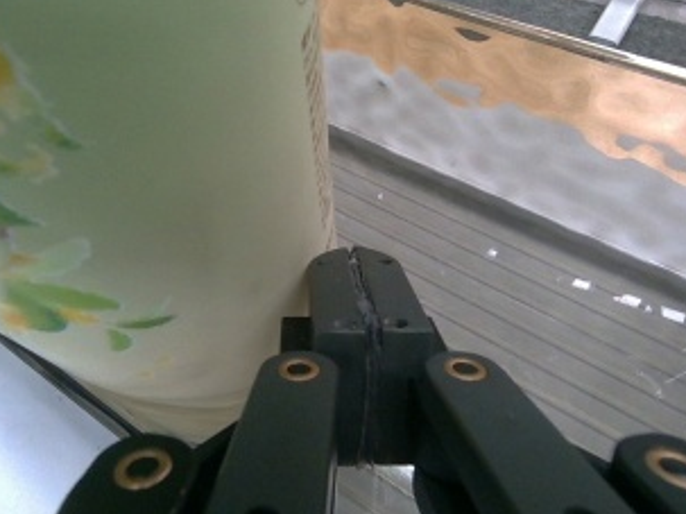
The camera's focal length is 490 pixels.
The photo places the surface at 417,28 at a depth of 6.6 in.
The distance between the lens and the surface at 349,241 is 7.9 in.
In camera coordinates, the surface at 1,476 has a depth of 6.3 in.
The surface at 669,50 sits 46.6 in from the camera.
